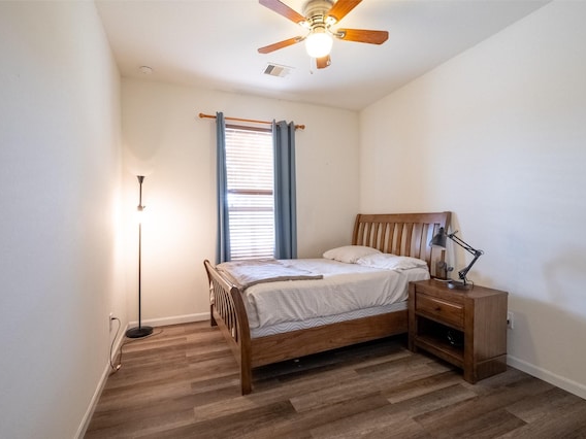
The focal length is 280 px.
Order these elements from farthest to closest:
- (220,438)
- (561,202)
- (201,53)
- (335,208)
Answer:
1. (335,208)
2. (201,53)
3. (561,202)
4. (220,438)

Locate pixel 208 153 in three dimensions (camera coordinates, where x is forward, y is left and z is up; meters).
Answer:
(3.44, 1.04, 0.82)

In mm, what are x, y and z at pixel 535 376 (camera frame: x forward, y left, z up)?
(2140, -1852, -1201)

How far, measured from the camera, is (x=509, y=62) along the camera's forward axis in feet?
7.68

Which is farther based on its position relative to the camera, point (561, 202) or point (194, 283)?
point (194, 283)

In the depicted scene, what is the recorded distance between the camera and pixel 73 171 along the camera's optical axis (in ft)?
5.00

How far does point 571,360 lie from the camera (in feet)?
6.46

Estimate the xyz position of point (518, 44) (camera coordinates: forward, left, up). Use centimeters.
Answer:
(228, -183, 142)

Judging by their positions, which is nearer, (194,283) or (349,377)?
(349,377)

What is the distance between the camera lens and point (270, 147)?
3.69 meters

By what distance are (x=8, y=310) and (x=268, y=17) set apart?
2.39 meters

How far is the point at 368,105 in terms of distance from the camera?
4.04m

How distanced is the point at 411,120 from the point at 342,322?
2.47 m

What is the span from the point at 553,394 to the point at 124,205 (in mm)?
4091

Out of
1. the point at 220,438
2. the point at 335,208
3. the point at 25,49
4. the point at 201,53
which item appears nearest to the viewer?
the point at 25,49

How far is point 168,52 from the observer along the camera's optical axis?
265 centimetres

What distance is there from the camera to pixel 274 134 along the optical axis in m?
3.63

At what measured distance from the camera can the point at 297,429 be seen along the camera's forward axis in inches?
63.3

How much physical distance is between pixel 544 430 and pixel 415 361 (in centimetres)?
88

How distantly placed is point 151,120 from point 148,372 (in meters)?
2.61

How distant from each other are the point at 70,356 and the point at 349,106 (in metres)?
4.04

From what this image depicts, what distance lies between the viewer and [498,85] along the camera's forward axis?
2422 mm

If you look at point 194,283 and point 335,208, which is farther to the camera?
point 335,208
